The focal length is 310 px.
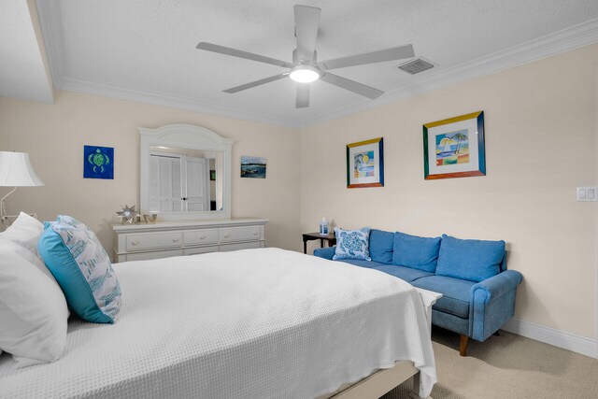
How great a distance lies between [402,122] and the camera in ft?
11.9

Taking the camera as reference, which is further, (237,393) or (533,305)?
(533,305)

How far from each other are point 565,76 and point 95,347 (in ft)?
11.5

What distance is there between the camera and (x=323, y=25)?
226 centimetres

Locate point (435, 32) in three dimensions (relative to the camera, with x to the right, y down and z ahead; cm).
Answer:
(106, -129, 238)

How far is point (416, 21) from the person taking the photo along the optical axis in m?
2.24

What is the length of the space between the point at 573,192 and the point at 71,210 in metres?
4.66

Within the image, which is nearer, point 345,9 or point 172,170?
point 345,9

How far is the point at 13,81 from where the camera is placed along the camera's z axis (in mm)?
2574

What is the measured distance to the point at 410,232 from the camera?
11.6ft

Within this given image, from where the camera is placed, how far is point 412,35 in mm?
2406

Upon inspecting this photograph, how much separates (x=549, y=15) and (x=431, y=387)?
262 centimetres

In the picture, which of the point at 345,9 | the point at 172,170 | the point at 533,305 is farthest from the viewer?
the point at 172,170

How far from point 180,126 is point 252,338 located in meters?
3.34

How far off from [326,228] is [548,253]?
2.44 metres

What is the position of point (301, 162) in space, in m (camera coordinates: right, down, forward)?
(0.04, -0.62, 5.07)

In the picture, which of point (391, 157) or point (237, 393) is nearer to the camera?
point (237, 393)

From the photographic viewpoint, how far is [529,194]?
2.64 meters

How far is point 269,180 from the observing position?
4.73 m

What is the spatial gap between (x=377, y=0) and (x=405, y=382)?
2537mm

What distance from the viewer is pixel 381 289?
5.50 ft

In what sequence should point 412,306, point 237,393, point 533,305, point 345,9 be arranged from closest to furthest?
point 237,393
point 412,306
point 345,9
point 533,305

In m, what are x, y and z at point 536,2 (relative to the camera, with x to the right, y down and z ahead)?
(1.57, -1.31, 2.03)
